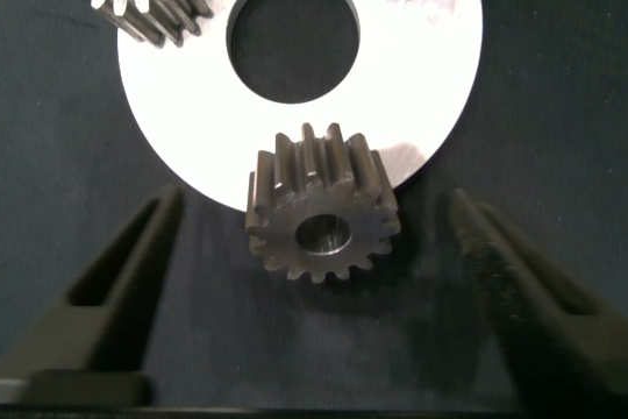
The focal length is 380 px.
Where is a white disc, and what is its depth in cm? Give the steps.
Position in the image: (207, 121)
Endpoints: (130, 105), (463, 105)
Span in the image = 463 − 130 = 333 px
Actual span ≈ 12.8 cm
Depth = focal length × actual span / span in the image = 380 × 12.8 / 333 = 14.6 cm
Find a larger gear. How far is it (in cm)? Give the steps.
Position in the image: (328, 234)
Endpoints: (310, 126), (328, 272)
Span in the image = √((328 − 310)² + (272 − 126)²) = 147 px
Actual span ≈ 4.5 cm
Depth = focal length × actual span / span in the image = 380 × 4.5 / 147 = 11.6 cm
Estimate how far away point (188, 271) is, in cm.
16.0
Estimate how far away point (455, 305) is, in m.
0.153
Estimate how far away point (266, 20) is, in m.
0.149
